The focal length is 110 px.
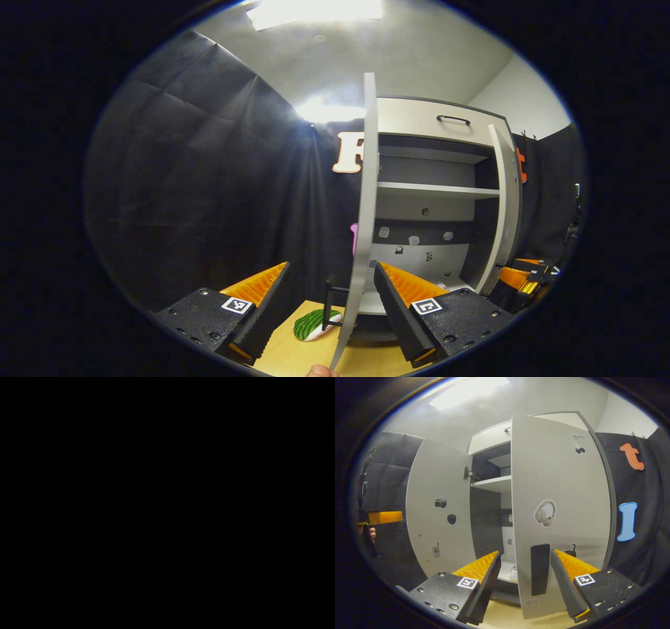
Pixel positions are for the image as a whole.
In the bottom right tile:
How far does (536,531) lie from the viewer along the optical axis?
0.20 metres

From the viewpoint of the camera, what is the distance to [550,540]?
194mm

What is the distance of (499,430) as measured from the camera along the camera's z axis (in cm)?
40.0

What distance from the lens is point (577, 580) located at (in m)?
0.05

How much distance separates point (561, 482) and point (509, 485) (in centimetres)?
29.8

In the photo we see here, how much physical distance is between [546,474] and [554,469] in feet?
0.07

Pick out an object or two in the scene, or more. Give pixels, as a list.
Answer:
- white shoe (513, 573)

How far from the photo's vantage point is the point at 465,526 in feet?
1.40

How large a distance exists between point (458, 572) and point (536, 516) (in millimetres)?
165

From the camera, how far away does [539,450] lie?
0.20 m

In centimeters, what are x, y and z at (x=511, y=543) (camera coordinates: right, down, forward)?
(5.1, 28.3, 65.7)

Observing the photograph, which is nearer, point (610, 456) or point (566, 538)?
point (566, 538)

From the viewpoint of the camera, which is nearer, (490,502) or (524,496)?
(524,496)

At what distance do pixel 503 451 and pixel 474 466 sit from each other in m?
0.15

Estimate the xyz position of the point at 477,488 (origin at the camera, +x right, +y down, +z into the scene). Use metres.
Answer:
(-0.120, -0.076, 0.513)

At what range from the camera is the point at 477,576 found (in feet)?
0.28

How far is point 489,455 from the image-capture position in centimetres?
48.2
